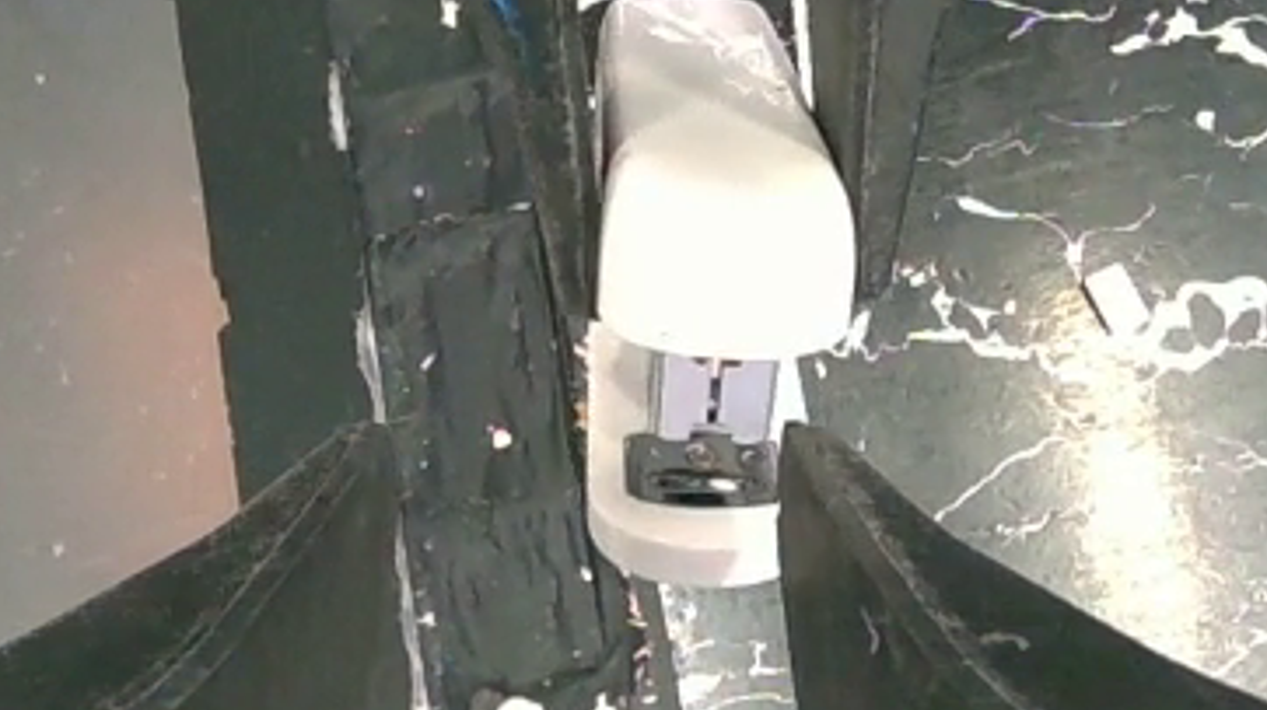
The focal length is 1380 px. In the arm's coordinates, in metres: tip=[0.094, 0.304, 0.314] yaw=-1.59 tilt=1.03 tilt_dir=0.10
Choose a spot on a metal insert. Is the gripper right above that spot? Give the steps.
Metal insert: at (691, 456)
Where the gripper would land: (618, 459)
Gap right in the image: about 0.010 m
Gap up in the image: about 0.000 m
Image right, in the arm's axes = (cos(yaw), sin(yaw)) = (cos(-1.59), sin(-1.59)) = (-0.019, -1.000)
Image up, in the arm's axes = (-sin(yaw), cos(yaw)) = (1.000, -0.019)
Move = gap right * image right + gap up * image up = 0.010 * (-0.019, -1.000) + 0.000 * (1.000, -0.019) = (0.000, -0.010) m
Target = tip + move = (0.094, 0.304) + (0.000, -0.010) = (0.094, 0.294) m
Distance to move = sqrt(0.000^2 + (-0.010)^2) = 0.010 m
Lined up (within 0.02 m)? 0.010 < 0.02, so yes
